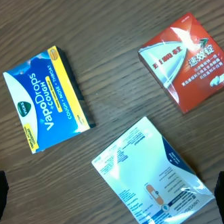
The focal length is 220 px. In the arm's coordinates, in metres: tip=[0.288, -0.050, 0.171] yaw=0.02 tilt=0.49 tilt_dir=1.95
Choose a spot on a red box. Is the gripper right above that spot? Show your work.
Red box: at (187, 61)
Where the gripper would land: (134, 138)
Error right in the image ≈ 0.057 m
Error up in the image ≈ 0.083 m
Image right, in the arm's axes = (cos(yaw), sin(yaw)) = (cos(0.02), sin(0.02)) = (1.000, 0.020)
Image up, in the arm's axes = (-sin(yaw), cos(yaw)) = (-0.020, 1.000)
Move = error right * image right + error up * image up = 0.057 * (1.000, 0.020) + 0.083 * (-0.020, 1.000) = (0.055, 0.084) m
New position = tip + move = (0.288, -0.050) + (0.055, 0.084) = (0.343, 0.034) m
Length of the move = sqrt(0.055^2 + 0.084^2) = 0.100 m
Lined up (within 0.02 m)? 0.100 >= 0.02, so no
